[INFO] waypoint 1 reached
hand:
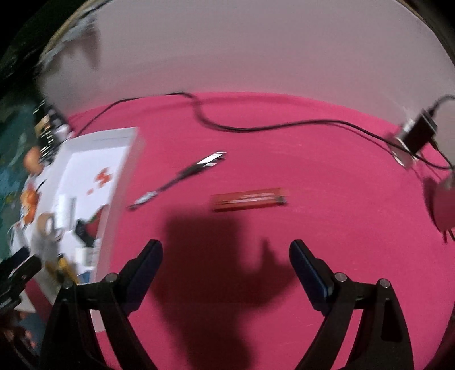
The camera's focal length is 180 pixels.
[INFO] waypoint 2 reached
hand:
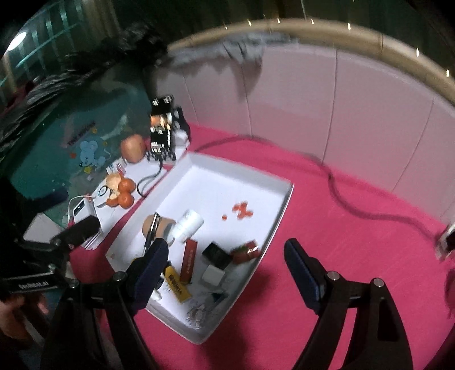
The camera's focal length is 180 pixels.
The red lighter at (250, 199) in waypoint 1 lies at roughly 183 mm from the camera.
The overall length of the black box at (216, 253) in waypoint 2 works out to 46 mm.
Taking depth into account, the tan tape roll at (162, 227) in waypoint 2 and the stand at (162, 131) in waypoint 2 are 269 mm apart.
